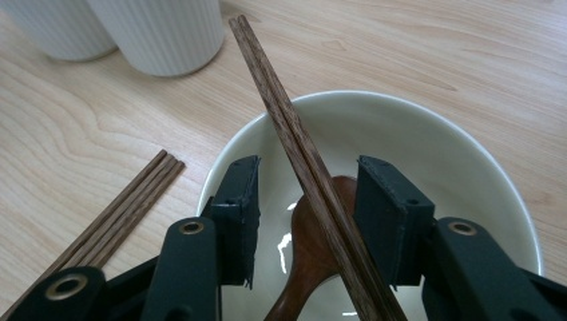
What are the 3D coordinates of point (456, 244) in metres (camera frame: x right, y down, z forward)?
(0.036, 0.018, 0.060)

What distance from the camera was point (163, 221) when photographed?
0.587ft

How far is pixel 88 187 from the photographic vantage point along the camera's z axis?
0.629 ft

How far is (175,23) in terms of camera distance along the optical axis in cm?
19.5

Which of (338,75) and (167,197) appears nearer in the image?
(167,197)

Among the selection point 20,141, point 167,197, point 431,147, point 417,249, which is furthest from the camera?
point 20,141

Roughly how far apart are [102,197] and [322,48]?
0.20 meters

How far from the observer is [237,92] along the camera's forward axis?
22.6 cm

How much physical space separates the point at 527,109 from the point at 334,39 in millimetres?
154

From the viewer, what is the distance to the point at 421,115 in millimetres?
127

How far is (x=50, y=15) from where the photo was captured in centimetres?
20.8

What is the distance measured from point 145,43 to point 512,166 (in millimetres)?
261

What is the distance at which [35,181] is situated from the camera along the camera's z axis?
0.643 feet

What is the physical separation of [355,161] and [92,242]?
0.16 metres

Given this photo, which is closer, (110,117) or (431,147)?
(431,147)

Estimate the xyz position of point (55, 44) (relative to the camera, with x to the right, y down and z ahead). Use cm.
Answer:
(-18.1, -9.2, 22.9)

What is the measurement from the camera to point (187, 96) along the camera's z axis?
0.742 ft
